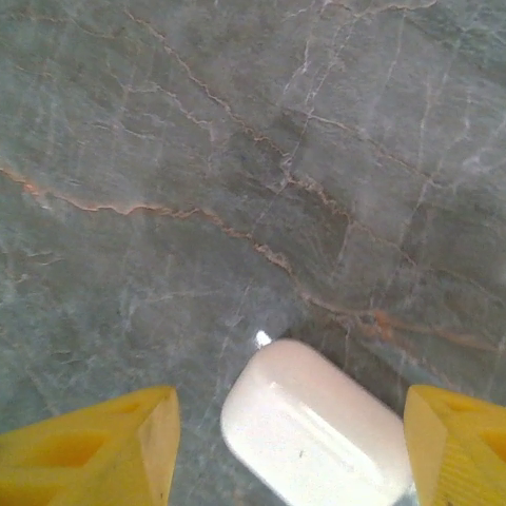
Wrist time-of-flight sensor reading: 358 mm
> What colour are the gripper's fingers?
The gripper's fingers are yellow.
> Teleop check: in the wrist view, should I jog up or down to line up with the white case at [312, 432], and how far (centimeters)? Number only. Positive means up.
-2.9
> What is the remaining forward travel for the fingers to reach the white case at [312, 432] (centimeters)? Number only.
1.7
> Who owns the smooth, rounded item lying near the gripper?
The photo can't show who owns it, so I can't tell.
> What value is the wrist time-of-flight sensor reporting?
The wrist time-of-flight sensor is reporting 358 mm.
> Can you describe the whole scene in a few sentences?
A glossy white object with rounded corners lies on a grey, stone-like surface crossed by pale and rusty-brown veins. Two yellow gripper fingers reach in from the lower left and lower right, on either side of the object.
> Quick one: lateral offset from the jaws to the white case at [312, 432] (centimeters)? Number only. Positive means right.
0.6
